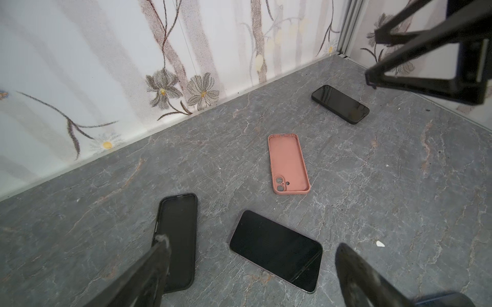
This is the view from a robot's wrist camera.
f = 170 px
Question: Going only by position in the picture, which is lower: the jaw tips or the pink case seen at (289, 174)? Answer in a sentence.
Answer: The jaw tips are lower in the picture.

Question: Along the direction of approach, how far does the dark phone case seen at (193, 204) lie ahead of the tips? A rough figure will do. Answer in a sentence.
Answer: Looking down the gripper's axis, the fingertips are behind the dark phone case seen at (193, 204) by 8 in.

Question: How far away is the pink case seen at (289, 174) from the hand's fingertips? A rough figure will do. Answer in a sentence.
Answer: The separation between the fingertips and the pink case seen at (289, 174) measures 11 in.

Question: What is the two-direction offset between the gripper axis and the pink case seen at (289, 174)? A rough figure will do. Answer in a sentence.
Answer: To line the gripper up with the pink case seen at (289, 174) in its own frame, it should move 3 in right and 5 in down.

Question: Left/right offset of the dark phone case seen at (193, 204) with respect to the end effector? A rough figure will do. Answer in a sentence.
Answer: Lining my fingers up with the dark phone case seen at (193, 204) takes a sideways move of 4 in left.

